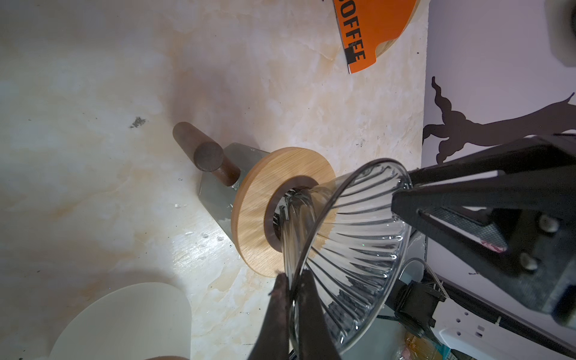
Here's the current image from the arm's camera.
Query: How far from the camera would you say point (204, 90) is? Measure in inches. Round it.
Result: 8 inches.
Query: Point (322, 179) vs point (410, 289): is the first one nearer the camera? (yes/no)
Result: Yes.
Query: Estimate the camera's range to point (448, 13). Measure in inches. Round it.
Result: 18 inches.
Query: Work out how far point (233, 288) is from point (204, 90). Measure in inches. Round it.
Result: 9 inches.
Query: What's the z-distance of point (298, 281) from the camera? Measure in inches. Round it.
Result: 3 inches.
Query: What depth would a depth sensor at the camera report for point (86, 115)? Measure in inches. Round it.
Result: 6 inches.
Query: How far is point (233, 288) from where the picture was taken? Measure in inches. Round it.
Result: 10 inches.
